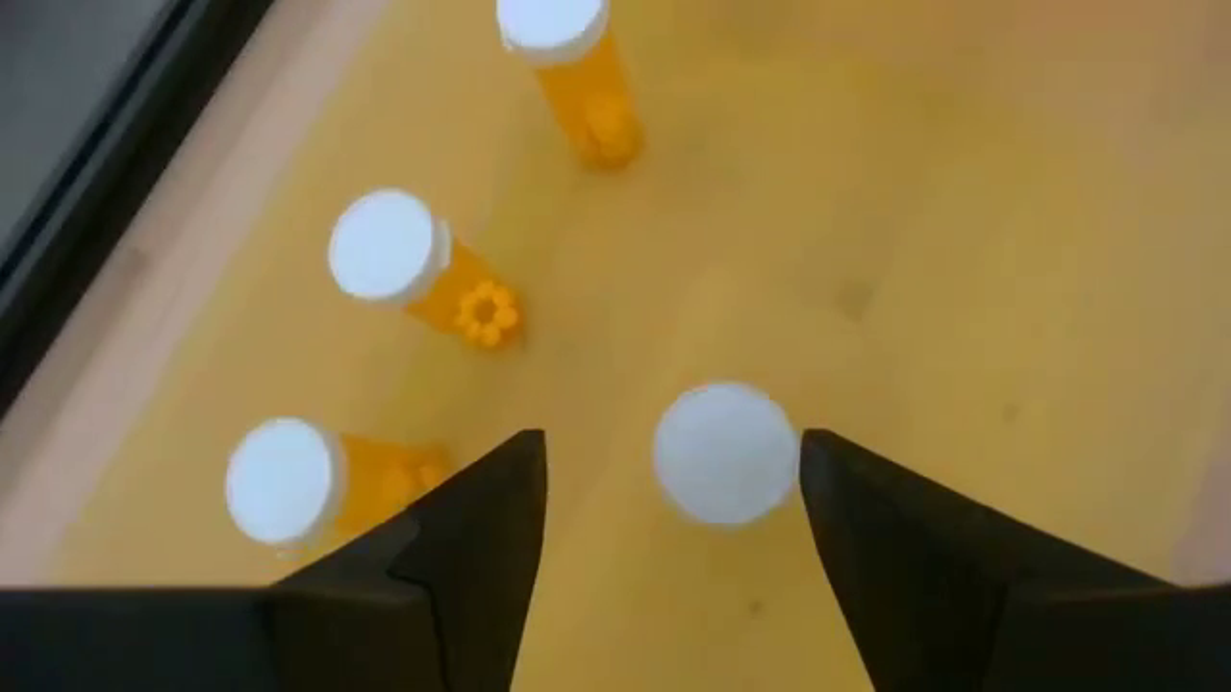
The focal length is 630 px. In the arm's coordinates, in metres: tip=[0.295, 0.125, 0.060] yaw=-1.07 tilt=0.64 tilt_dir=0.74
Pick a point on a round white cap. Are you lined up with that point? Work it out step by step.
Round white cap: pixel (724, 435)
Going straight down, the gripper lands at: (680, 462)
Offset right in the picture ≈ 0.008 m
Offset up in the picture ≈ 0.005 m
Picture right, in the arm's axes = (cos(yaw), sin(yaw)) = (cos(-1.07), sin(-1.07)) = (0.480, -0.877)
Picture up, in the arm's axes = (-sin(yaw), cos(yaw)) = (0.877, 0.480)
Move = offset right × picture right + offset up × picture up = 0.008 × (0.480, -0.877) + 0.005 × (0.877, 0.480) = (0.008, -0.005) m
Goal = tip + move = (0.295, 0.125) + (0.008, -0.005) = (0.303, 0.120) m
Length of the move = √(0.008² + (-0.005)²) = 0.009 m
Lined up (within 0.02 m)? 0.009 < 0.02, so yes
